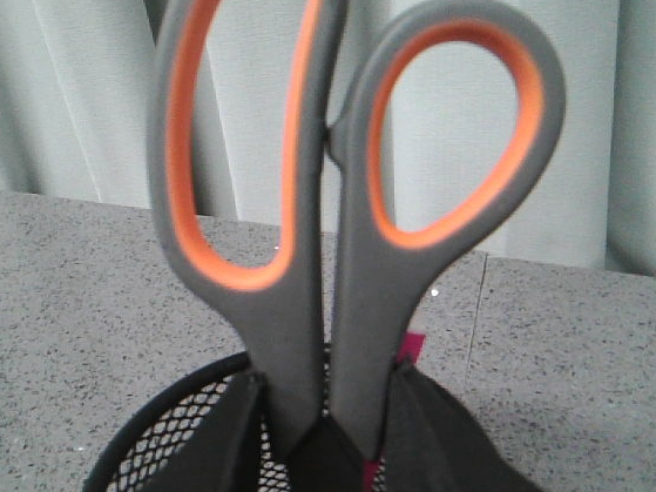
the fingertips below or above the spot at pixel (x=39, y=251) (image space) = below
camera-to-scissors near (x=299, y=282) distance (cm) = 9.8
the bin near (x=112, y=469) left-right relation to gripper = left
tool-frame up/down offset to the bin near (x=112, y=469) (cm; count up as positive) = -1.5
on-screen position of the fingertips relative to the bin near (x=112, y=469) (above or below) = above
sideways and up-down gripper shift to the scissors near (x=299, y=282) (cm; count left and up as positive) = 0.5, 3.3
